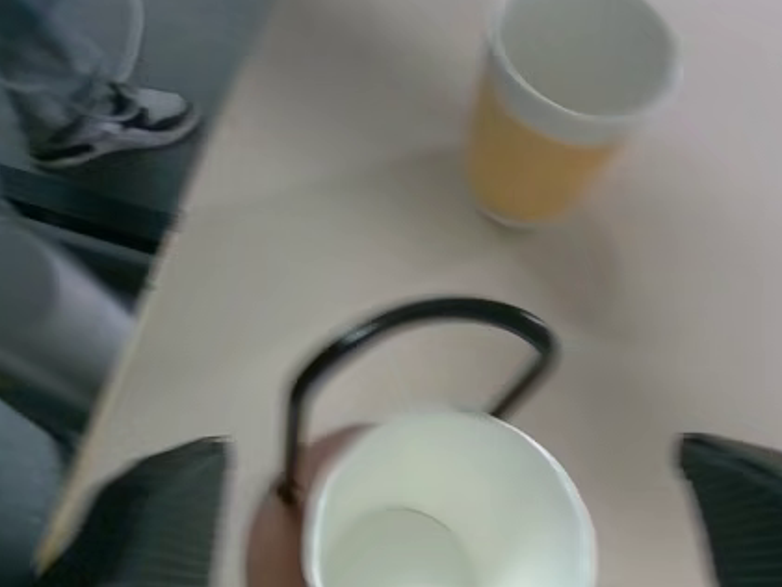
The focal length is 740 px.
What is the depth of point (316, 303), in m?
0.305
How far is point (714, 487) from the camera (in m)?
0.094
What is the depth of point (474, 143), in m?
0.300
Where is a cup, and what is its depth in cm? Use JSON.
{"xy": [582, 58], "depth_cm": 29.2}
